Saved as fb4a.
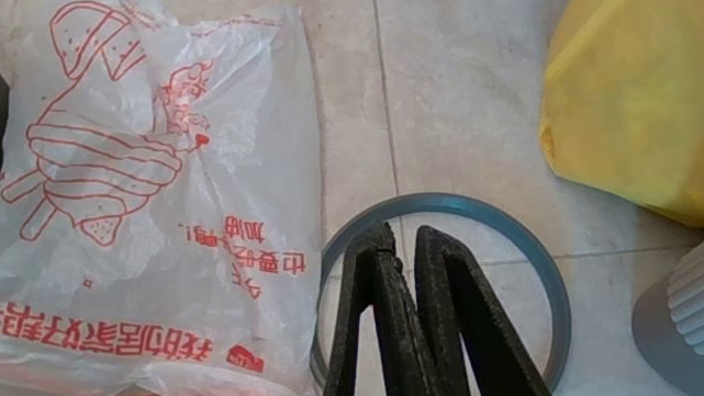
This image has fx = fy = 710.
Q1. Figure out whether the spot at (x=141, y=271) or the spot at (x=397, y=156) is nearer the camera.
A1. The spot at (x=141, y=271)

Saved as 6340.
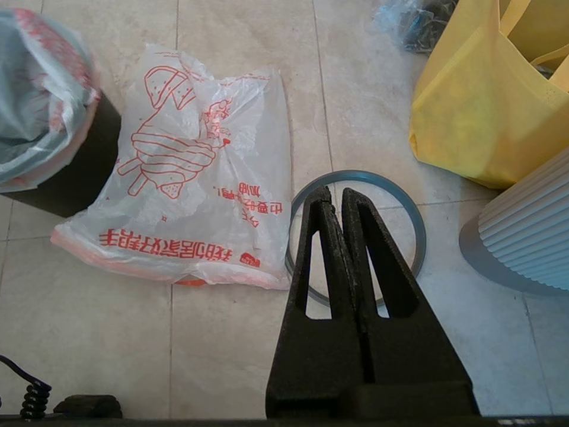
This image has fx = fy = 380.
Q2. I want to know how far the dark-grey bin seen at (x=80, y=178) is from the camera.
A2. Roughly 57.7 cm

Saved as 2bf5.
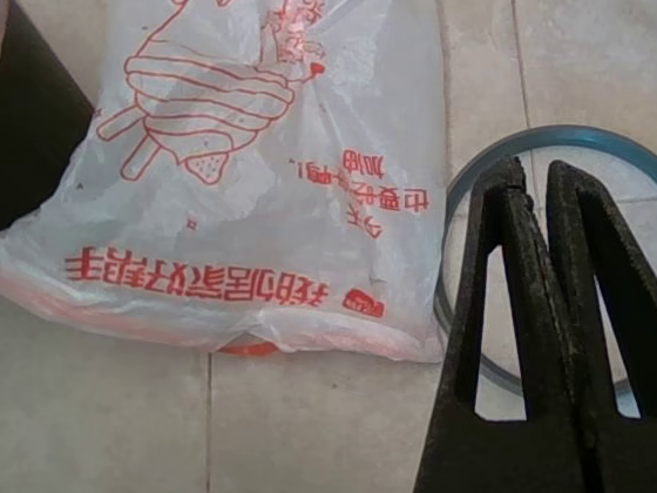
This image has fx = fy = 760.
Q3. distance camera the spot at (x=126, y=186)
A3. Roughly 63.5 cm

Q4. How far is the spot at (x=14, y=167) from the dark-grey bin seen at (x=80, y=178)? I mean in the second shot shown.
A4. Roughly 11.6 cm

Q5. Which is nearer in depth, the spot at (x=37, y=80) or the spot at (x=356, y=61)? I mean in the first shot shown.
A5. The spot at (x=37, y=80)

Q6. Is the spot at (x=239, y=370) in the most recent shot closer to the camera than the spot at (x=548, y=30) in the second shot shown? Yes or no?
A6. No

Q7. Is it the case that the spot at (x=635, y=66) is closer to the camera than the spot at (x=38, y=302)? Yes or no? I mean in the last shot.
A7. No

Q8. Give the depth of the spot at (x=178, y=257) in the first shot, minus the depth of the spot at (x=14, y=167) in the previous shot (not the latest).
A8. 18.3 cm

